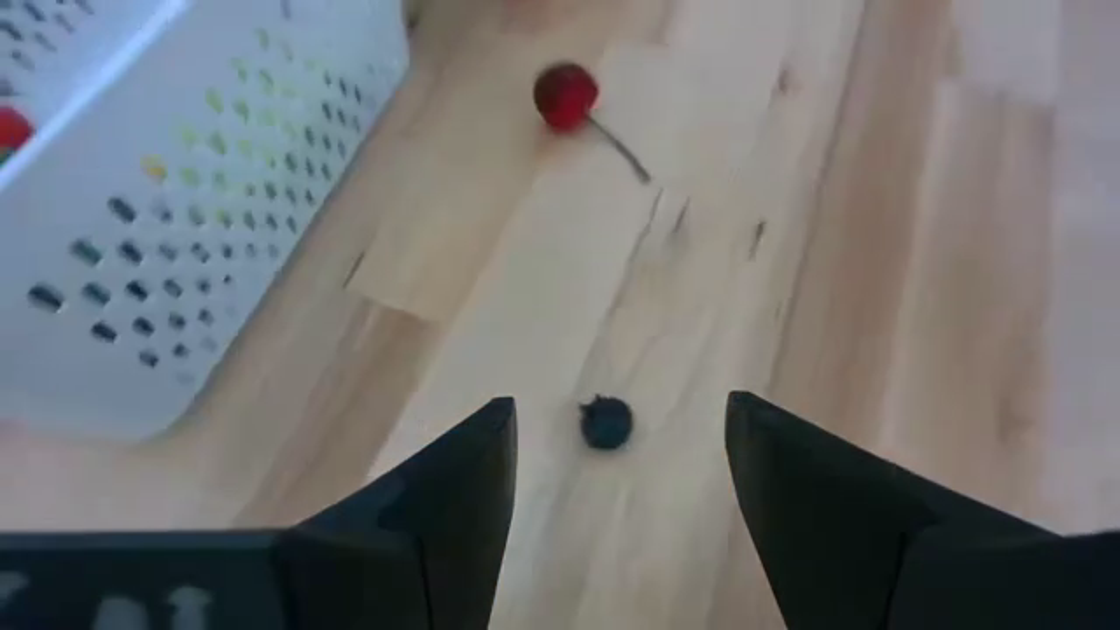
Which is farther out, the red cherry or the white basket? Answer: red cherry
Q: distance between the red cherry at x=564, y=97 and the small dark berry at x=606, y=422, in meters? Roughly is fine. Answer: 0.12
